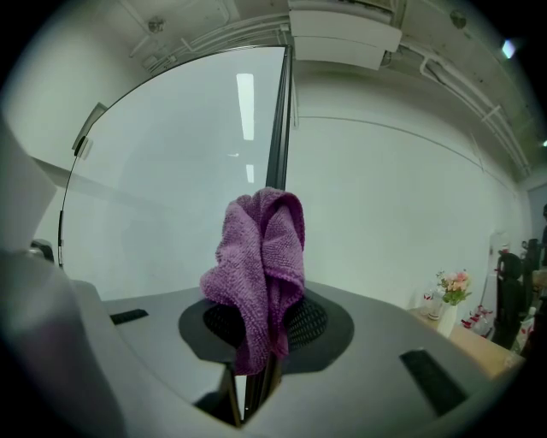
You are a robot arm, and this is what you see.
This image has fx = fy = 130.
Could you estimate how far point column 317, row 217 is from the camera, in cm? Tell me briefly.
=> Looks like 76.2 cm.
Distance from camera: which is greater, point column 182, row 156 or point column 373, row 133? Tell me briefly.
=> Point column 373, row 133 is deeper.
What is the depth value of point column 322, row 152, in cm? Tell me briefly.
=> Roughly 81.0 cm.
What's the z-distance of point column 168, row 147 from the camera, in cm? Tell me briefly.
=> About 16.3 cm from the camera.
